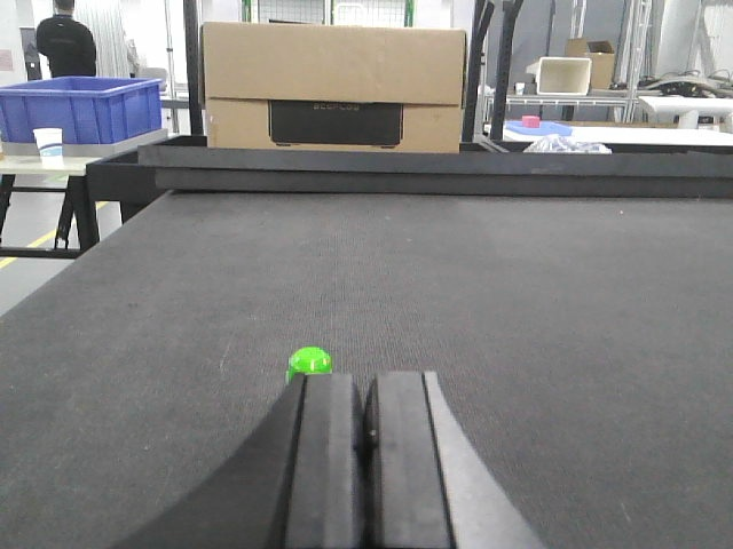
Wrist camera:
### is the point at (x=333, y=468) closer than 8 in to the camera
yes

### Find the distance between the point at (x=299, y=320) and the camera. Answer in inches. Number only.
20.7

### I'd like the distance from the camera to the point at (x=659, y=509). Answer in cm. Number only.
30.9

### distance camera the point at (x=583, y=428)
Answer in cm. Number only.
37.8

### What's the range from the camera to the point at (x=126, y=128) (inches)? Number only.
63.6

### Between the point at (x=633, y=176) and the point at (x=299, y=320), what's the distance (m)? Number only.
0.783

